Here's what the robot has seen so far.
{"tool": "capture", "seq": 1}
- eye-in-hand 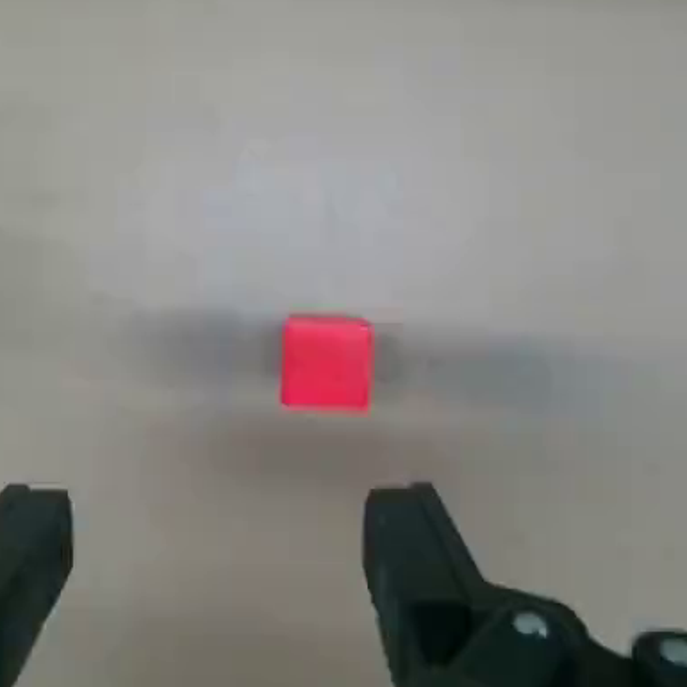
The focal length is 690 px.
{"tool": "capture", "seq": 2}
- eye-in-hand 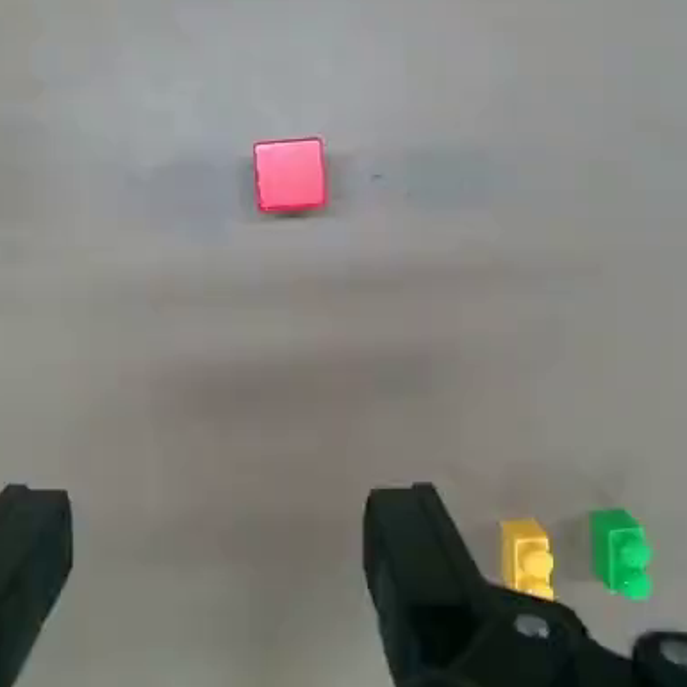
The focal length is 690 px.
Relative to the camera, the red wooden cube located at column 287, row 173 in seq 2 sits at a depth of 19.8 in.
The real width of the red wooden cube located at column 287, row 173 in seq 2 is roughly 2.0 in.
